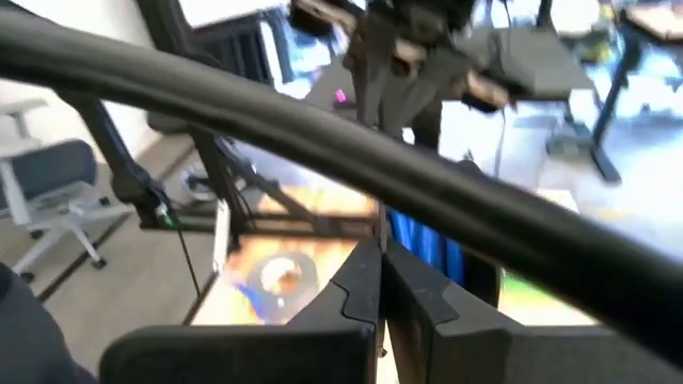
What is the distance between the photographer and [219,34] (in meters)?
2.619

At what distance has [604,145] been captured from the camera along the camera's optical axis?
94.54 inches

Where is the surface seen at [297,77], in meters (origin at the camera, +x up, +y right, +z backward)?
(1.155, -0.505, -3.415)

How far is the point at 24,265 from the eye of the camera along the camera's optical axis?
5.876ft

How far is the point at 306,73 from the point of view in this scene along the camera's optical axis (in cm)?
342.2

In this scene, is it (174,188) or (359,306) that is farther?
(174,188)

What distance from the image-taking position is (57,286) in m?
1.774

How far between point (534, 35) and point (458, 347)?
1.391m

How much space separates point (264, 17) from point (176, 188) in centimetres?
158.8

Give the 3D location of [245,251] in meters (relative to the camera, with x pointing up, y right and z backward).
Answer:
(-0.133, -0.235, -0.791)

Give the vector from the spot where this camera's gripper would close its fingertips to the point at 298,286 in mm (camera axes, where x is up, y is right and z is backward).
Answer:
(-153, -102, -525)

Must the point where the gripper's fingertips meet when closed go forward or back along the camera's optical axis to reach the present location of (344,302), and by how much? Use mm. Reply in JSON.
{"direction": "back", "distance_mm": 45}

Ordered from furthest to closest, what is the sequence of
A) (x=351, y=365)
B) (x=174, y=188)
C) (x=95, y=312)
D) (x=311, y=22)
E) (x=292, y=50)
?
(x=292, y=50)
(x=174, y=188)
(x=95, y=312)
(x=311, y=22)
(x=351, y=365)

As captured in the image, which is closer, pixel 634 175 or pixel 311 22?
pixel 311 22

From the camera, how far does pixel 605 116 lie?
2266mm

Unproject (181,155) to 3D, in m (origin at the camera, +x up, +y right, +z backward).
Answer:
(0.325, -1.411, -2.910)

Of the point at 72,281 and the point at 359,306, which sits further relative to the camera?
the point at 72,281

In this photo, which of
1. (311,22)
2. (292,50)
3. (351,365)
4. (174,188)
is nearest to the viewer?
(351,365)

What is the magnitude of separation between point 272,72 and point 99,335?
8.199 ft

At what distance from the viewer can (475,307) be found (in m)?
0.062

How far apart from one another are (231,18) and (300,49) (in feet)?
2.596

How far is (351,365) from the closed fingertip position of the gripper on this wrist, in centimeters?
7.6

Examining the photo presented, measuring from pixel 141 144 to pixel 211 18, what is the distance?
128.3cm

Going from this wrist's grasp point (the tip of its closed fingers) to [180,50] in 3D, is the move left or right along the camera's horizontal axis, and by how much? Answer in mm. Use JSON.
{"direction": "left", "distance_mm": 296}

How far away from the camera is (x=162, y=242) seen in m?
1.978

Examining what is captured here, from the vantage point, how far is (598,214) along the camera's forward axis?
187.9 cm

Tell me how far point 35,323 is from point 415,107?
3.650 feet
